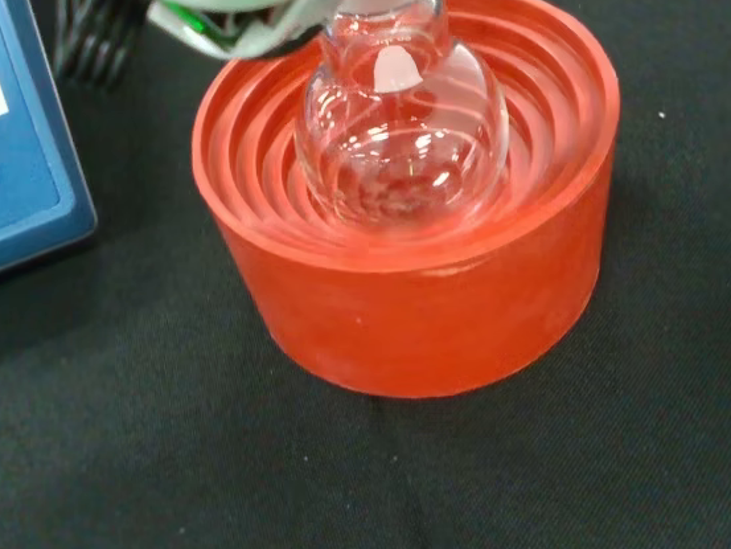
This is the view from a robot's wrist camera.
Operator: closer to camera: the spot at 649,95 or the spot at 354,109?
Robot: The spot at 354,109 is in front.
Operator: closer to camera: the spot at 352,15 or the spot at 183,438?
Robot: The spot at 352,15 is in front.
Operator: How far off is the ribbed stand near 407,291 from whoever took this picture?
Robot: About 16 cm from the camera.
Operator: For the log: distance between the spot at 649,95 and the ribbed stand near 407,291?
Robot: My estimate is 13 cm.
